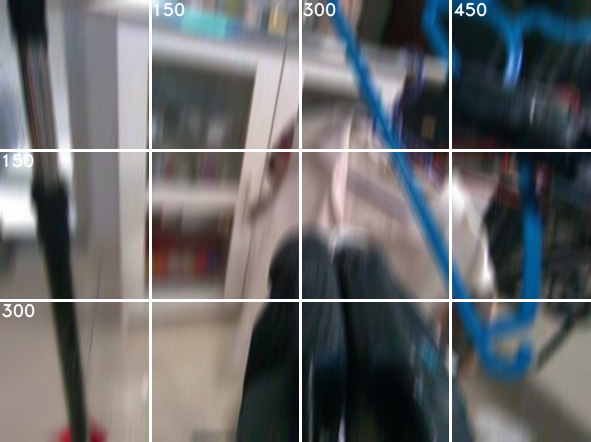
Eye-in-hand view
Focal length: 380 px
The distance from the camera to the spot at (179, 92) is 86.6 centimetres.
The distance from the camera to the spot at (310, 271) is 7.4 centimetres.
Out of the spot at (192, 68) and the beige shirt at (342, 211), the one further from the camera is the spot at (192, 68).
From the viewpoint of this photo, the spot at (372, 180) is 46.4 centimetres away.
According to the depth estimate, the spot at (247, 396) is 6.0 centimetres from the camera.
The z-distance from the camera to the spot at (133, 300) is 104.0 centimetres.
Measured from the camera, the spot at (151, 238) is 101.1 centimetres away.
